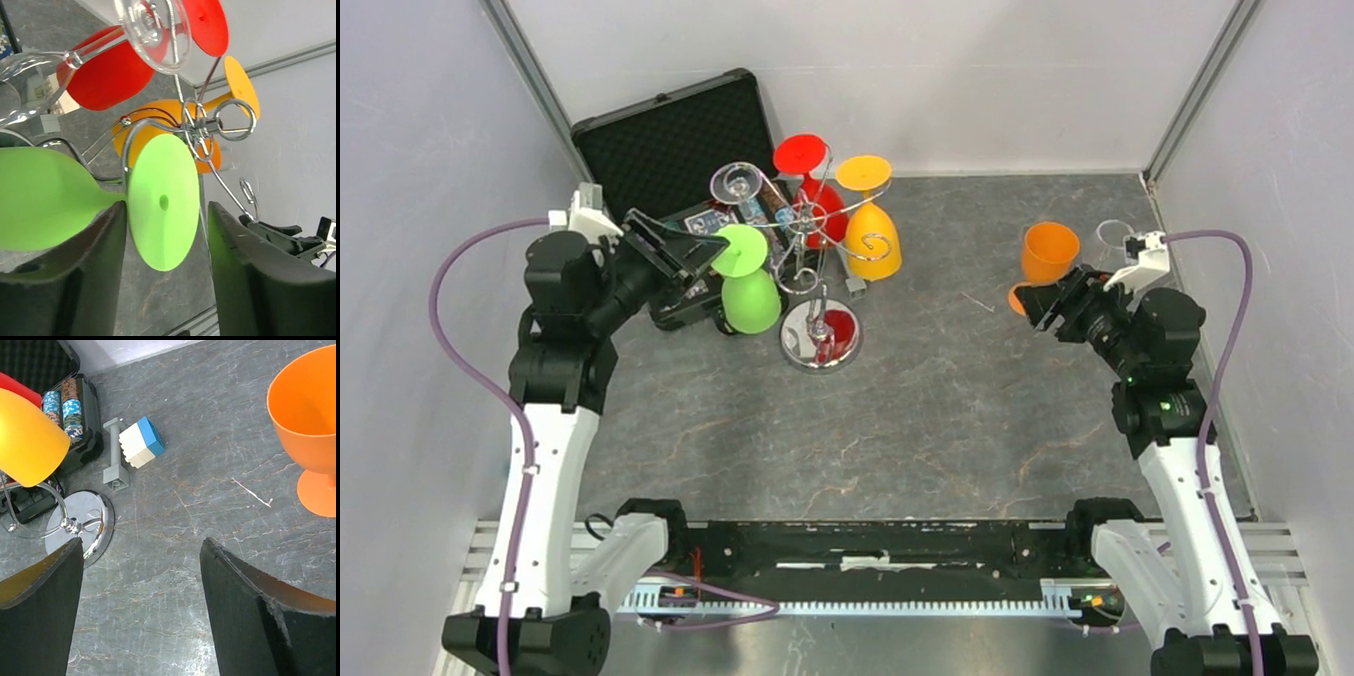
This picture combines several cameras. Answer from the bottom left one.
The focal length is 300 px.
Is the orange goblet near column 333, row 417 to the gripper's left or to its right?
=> right
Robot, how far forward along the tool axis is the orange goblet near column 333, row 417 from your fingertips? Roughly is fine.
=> 16 centimeters
